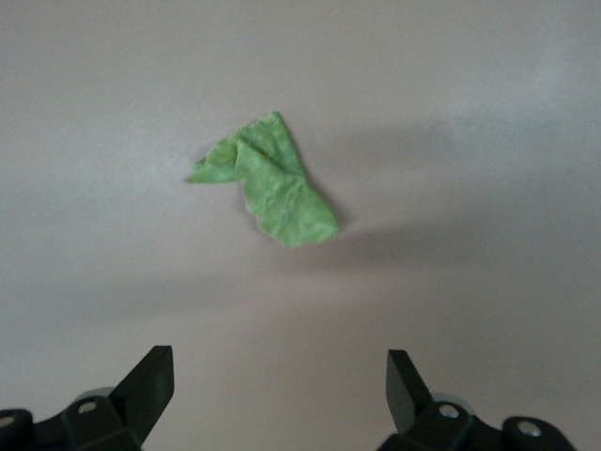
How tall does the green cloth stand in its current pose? 1.1 in.
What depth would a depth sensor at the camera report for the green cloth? 11.1 in.
